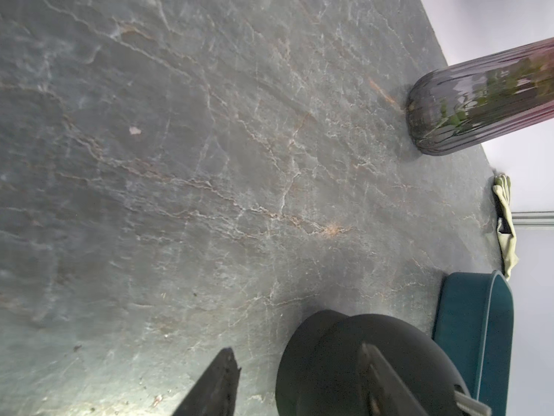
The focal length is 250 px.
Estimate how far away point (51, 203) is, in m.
0.118
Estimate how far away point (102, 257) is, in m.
0.130
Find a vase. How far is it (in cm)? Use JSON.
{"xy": [477, 99], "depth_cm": 28.4}
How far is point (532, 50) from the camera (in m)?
0.253
